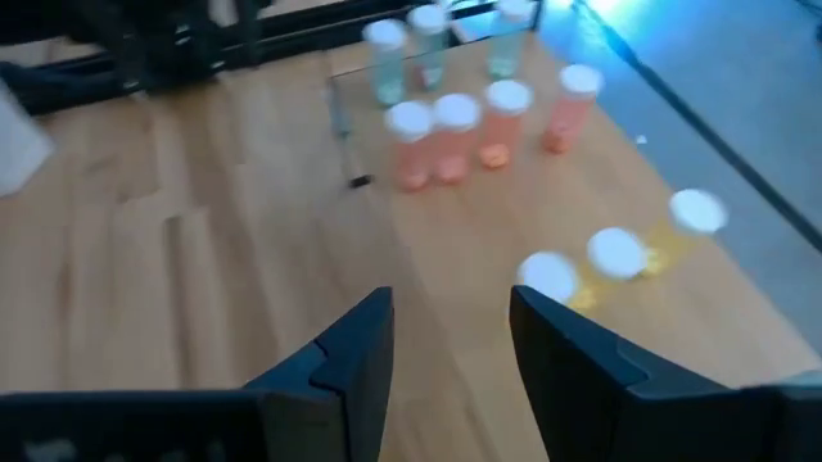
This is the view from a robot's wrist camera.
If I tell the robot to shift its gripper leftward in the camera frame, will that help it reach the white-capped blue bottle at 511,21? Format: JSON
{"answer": "no"}
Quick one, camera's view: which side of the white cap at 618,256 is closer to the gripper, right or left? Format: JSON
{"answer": "left"}
